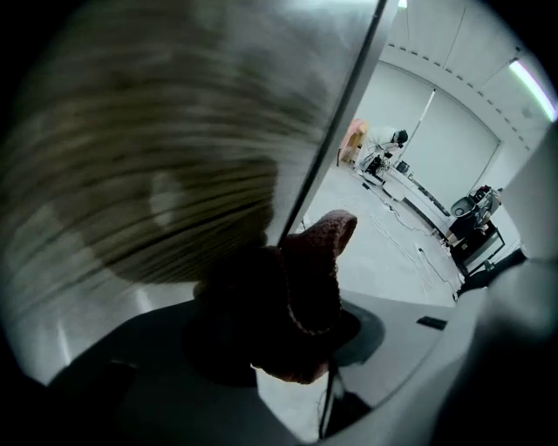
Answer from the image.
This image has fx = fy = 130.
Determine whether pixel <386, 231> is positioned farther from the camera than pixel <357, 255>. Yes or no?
yes
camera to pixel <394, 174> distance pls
204.1cm
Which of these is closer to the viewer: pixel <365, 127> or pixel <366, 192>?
pixel <366, 192>
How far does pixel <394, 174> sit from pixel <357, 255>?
249.1cm
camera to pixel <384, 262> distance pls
72.3cm
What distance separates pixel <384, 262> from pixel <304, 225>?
59.8cm
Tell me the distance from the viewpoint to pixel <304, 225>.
71.9cm
